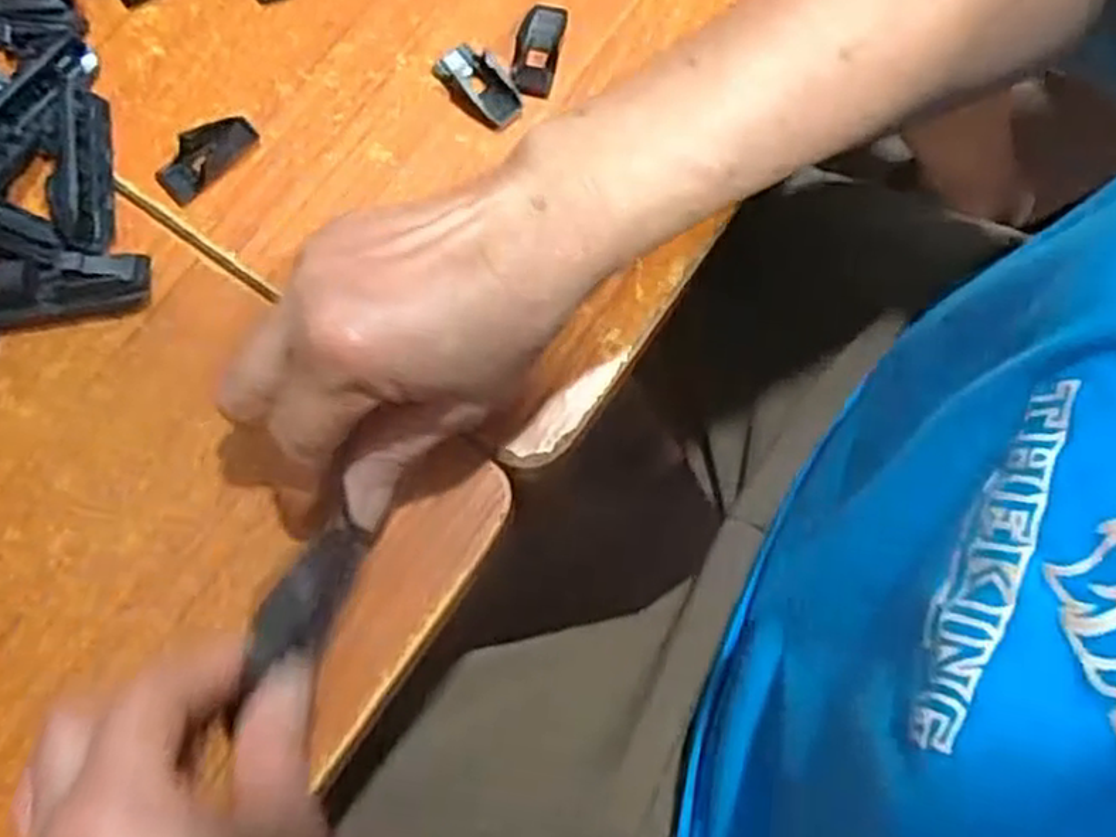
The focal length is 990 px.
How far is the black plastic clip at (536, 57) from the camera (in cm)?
41.5
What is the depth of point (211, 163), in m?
0.40
